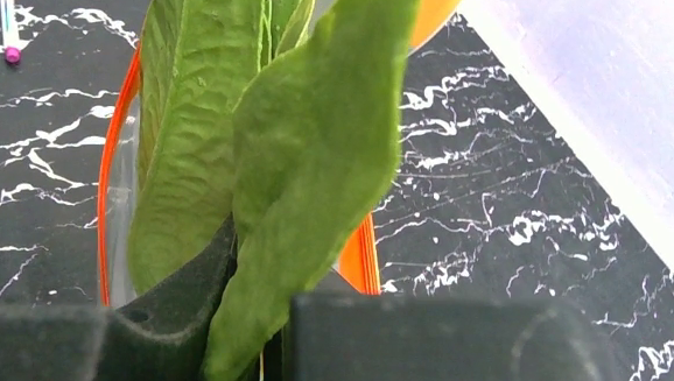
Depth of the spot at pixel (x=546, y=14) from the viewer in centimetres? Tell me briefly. Approximately 65.6 cm.
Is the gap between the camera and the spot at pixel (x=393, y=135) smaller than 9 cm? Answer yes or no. yes
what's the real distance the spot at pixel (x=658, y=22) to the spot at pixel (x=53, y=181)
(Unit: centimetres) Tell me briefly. Just about 61.9 cm.
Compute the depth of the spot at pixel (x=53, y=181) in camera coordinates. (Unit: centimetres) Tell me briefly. Maybe 32.0 cm.
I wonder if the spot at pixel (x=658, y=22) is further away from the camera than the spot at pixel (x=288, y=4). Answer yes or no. yes
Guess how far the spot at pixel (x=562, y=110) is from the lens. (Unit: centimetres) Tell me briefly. Around 66.1 cm.
